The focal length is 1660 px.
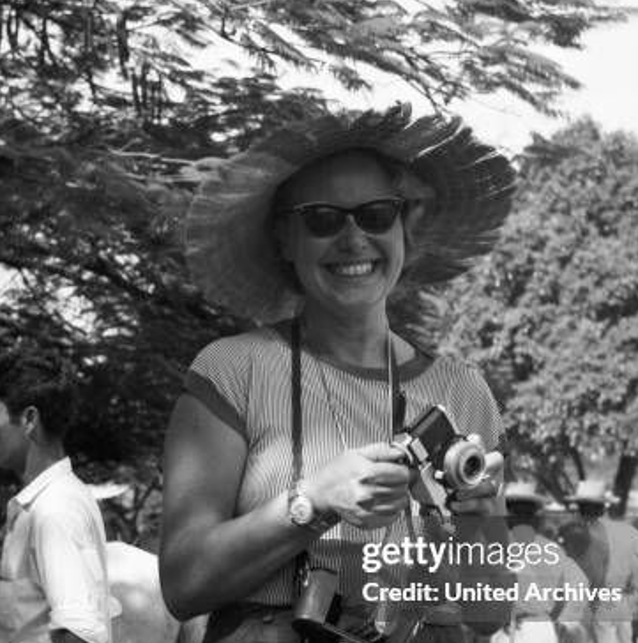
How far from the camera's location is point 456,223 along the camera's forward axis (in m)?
3.05

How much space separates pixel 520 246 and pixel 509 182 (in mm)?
36390

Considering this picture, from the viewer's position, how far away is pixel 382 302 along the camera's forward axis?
8.84 ft

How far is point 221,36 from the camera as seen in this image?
873 centimetres

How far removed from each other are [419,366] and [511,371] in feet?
121

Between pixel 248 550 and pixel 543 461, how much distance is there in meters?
38.4

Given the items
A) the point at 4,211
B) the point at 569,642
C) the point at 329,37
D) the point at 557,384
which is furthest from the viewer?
the point at 557,384

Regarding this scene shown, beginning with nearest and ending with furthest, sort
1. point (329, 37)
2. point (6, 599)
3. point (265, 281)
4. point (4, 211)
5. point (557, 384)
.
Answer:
point (265, 281)
point (6, 599)
point (329, 37)
point (4, 211)
point (557, 384)

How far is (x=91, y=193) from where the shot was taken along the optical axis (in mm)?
8960

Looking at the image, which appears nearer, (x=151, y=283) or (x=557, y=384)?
(x=151, y=283)

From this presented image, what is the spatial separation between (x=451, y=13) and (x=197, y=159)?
1.65m

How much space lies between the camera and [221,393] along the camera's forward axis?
8.33 ft

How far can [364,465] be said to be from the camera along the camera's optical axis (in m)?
2.17

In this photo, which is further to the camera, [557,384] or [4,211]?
[557,384]

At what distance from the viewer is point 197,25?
29.2ft

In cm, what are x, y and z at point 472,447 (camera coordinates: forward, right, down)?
(229, 21, 17)

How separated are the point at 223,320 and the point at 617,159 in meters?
30.2

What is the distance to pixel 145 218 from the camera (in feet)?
29.4

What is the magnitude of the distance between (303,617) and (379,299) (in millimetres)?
605

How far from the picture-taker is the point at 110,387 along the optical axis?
11.2 metres

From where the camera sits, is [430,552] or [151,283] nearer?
[430,552]

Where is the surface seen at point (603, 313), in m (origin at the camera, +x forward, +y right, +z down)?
(38.70, 6.55, -0.18)

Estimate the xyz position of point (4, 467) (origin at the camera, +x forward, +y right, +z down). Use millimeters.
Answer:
(5156, -984, 455)
